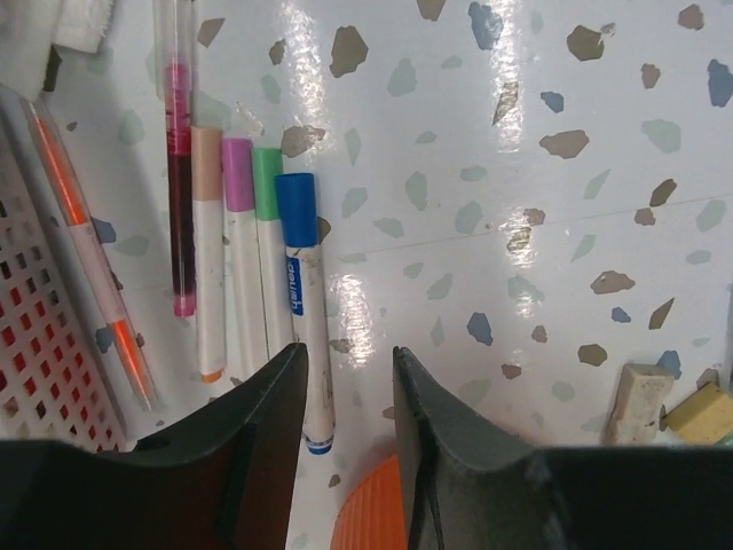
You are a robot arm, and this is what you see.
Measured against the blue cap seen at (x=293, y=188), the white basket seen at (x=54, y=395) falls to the left in the image.
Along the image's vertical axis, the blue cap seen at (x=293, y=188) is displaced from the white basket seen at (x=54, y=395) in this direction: up.
